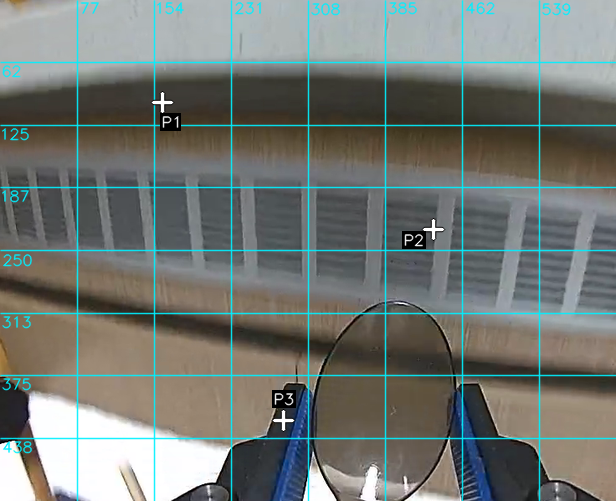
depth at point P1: 12 inches
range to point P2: 11 inches
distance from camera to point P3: 4 inches
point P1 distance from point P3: 10 inches
